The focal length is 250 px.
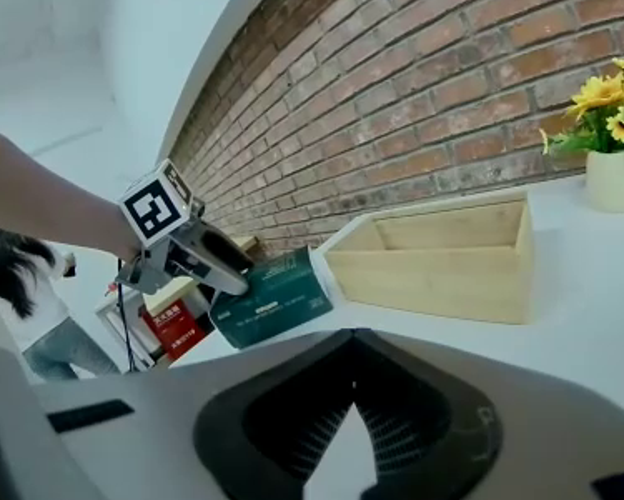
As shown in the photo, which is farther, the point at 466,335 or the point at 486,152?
the point at 486,152

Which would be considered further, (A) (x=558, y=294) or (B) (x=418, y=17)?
(B) (x=418, y=17)

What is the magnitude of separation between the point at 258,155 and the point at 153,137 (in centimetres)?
97.7

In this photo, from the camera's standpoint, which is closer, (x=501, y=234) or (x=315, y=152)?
(x=501, y=234)

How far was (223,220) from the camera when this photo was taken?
1.56 m

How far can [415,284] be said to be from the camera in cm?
23.6

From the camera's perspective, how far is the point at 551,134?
28.9 cm

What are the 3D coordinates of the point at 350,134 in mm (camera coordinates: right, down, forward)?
(94, -299, 602)

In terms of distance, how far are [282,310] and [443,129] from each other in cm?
45.7

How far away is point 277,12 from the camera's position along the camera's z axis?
537 millimetres

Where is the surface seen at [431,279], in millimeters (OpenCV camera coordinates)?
(109, 29, 216)

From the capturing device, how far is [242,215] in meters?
1.32

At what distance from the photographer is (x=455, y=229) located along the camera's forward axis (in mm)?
284

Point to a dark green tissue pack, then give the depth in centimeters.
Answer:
[268,299], 34.3 centimeters

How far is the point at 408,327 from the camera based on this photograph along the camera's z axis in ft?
0.83

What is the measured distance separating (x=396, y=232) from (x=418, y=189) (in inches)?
10.12

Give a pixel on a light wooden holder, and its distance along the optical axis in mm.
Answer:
(440, 265), 201 mm

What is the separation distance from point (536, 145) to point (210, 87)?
1.19m

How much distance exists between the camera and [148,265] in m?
0.30
